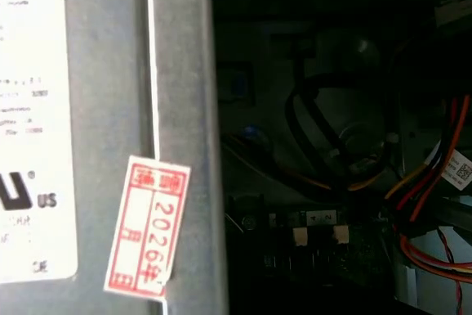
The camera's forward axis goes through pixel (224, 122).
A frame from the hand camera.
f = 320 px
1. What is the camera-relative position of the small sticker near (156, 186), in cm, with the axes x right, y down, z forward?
(-0.8, 0.7, 3.5)
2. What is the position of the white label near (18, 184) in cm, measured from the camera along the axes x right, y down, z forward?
(-2.3, 0.7, 3.5)
